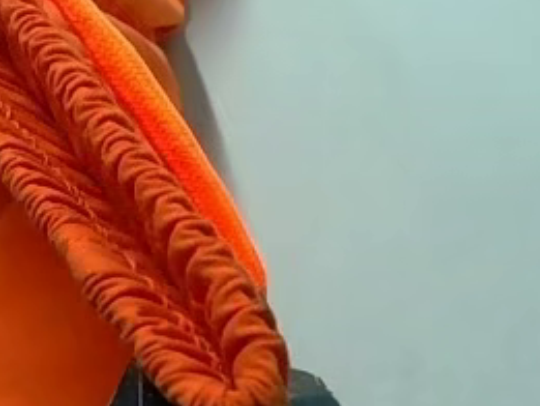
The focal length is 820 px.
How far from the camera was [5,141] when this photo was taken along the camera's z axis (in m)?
0.10

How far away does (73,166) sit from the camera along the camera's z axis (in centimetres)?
9.3

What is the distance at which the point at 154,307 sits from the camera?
7.6 cm

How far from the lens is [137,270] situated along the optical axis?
0.08 metres

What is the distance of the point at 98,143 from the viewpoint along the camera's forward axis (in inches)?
3.47

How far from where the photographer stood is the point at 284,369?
71 millimetres
